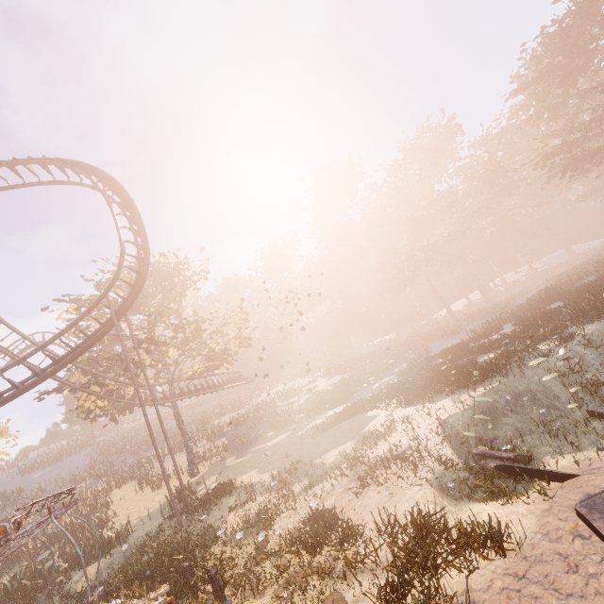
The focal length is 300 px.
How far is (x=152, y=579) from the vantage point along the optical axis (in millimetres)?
10039

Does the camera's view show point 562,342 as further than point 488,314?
No

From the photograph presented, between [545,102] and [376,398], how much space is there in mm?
43072

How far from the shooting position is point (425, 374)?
20.2 metres

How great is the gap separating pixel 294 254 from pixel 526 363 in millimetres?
50432

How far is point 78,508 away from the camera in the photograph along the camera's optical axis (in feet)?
85.8

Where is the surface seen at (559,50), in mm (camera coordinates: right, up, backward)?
(28314, 27691, -33250)

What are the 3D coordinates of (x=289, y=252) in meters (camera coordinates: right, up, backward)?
(-2.54, 9.90, -60.31)

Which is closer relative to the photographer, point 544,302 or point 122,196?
point 122,196

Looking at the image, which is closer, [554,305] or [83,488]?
[554,305]

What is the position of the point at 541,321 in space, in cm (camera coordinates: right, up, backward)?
(1423, -115, -1797)

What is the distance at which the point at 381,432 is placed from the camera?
1294cm

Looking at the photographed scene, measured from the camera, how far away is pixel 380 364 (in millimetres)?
41688

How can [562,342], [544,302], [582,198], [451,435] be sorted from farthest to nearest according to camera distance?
[582,198], [544,302], [562,342], [451,435]

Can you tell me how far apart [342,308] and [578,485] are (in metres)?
59.3

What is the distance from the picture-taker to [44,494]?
33219 mm

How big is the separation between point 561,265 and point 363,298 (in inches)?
1557

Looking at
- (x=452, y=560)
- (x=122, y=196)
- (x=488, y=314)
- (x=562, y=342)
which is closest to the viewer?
(x=452, y=560)

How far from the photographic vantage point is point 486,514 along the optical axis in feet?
21.2

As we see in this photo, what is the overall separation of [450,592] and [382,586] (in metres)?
1.13

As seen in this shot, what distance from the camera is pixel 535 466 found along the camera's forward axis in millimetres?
6887

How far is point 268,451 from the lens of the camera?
21828 millimetres

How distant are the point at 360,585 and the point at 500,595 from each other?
2369 millimetres
